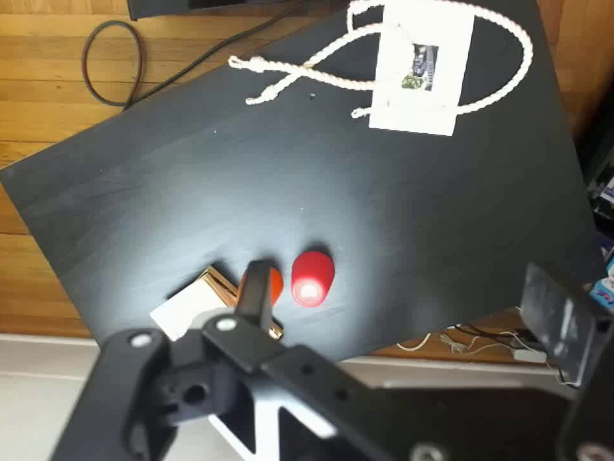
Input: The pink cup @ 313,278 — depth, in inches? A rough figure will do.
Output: 29in.
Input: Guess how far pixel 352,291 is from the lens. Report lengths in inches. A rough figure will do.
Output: 32in.
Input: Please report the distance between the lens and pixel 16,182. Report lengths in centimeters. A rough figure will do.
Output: 82cm.
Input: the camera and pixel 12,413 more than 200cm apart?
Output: Nope.
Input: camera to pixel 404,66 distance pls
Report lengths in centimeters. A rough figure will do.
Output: 70cm.
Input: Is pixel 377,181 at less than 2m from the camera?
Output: Yep.
